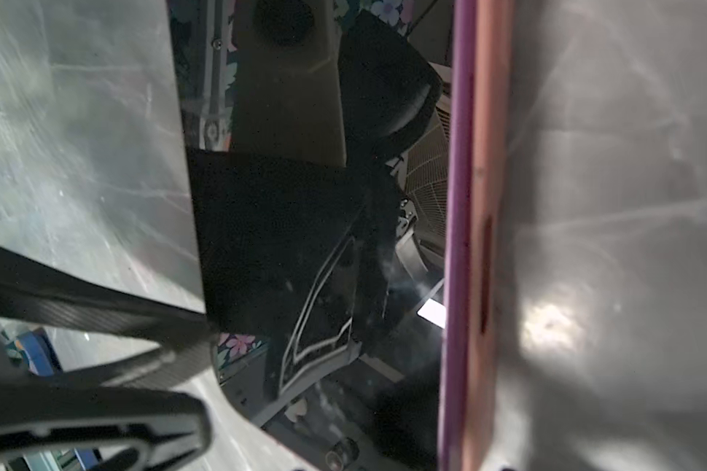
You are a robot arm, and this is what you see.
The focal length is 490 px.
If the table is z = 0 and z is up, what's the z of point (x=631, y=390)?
0.000 m
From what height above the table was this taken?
0.073 m
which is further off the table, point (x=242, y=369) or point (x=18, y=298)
point (x=18, y=298)
